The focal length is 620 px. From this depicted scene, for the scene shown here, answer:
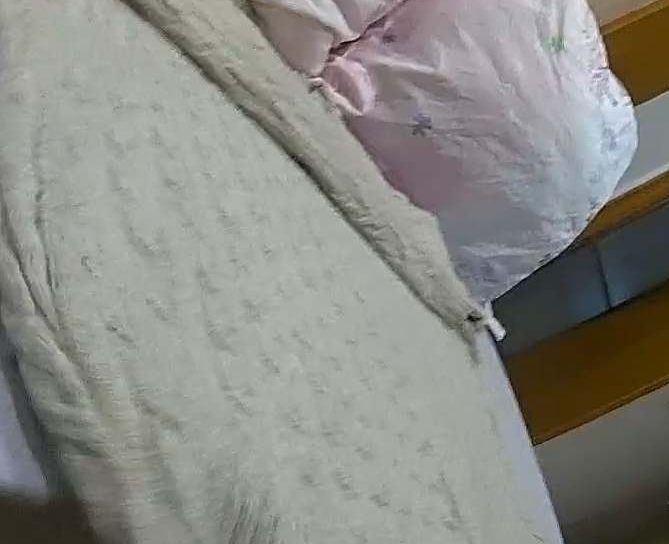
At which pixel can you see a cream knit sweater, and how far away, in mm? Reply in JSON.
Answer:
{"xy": [225, 290], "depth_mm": 169}

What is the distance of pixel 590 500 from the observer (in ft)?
8.247

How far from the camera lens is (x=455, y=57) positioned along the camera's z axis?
0.575 m

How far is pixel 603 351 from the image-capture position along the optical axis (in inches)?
75.73

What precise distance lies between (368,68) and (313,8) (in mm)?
112

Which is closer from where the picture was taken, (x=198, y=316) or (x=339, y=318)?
(x=198, y=316)

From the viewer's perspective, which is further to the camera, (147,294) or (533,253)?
(533,253)

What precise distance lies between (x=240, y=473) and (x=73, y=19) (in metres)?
0.152

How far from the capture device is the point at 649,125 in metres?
0.931

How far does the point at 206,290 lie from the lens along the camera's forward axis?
160 millimetres

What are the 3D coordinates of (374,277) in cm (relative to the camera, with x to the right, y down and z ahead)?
(2.2, 0.3, 34.2)

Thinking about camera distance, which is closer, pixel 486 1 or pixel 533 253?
pixel 486 1

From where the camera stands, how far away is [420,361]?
338mm

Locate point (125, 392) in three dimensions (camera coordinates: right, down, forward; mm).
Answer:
(-36, 20, 102)

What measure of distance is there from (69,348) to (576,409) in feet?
6.601

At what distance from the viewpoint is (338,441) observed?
184mm

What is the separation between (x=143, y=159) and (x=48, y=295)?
0.262ft

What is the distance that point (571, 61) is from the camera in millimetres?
630
